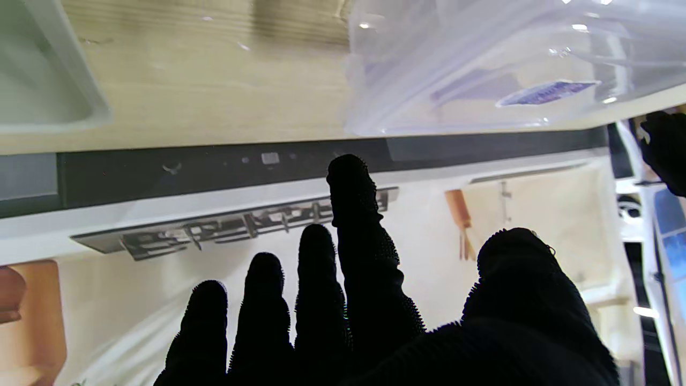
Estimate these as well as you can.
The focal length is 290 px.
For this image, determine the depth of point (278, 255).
Approximately 44.2 centimetres.
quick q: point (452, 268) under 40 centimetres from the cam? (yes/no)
No.
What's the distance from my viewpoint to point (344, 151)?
Point (344, 151) sits about 53.6 centimetres away.
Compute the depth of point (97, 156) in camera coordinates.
Around 37.5 centimetres.
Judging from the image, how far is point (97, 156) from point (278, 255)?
Approximately 27.1 centimetres.
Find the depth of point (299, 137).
Looks like 46.2 centimetres.
